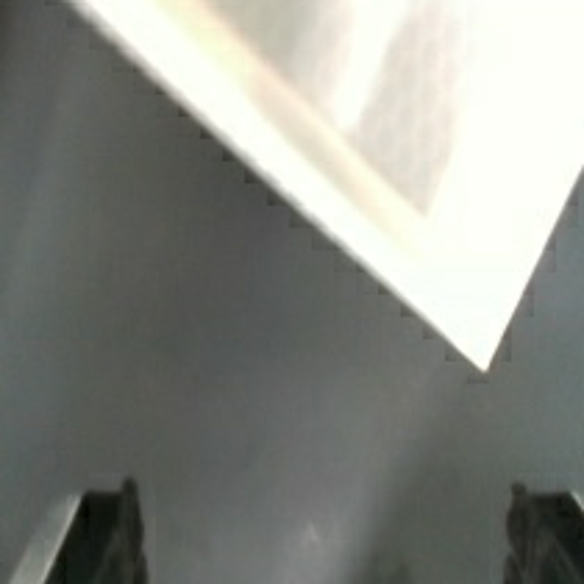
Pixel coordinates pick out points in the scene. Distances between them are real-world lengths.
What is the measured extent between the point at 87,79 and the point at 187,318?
50 mm

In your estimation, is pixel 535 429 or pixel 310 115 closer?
pixel 310 115

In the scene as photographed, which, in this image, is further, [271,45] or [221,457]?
[221,457]

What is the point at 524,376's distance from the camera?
0.517 feet

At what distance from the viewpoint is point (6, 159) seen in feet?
0.433

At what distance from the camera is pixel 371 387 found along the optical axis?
6.16 inches

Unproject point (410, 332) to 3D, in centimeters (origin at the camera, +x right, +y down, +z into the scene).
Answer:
(4.1, 0.8, 15.1)

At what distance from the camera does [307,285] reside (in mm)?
146

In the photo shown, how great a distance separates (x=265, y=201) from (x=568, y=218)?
3.87 inches

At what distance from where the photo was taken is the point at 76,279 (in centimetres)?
14.2

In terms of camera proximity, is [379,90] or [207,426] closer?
[379,90]

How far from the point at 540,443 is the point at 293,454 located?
0.305 ft

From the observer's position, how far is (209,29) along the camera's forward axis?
124mm

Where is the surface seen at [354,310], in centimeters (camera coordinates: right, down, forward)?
(2.1, 0.3, 14.9)

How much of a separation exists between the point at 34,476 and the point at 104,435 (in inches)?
1.11

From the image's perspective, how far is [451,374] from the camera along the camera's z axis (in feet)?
0.513

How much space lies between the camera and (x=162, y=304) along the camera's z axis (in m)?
0.145

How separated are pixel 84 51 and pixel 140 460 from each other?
0.081 metres

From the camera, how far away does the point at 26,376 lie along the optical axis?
0.492 feet

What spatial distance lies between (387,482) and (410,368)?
0.029m

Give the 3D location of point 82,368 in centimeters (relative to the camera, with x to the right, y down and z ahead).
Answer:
(-7.1, 1.5, 15.0)
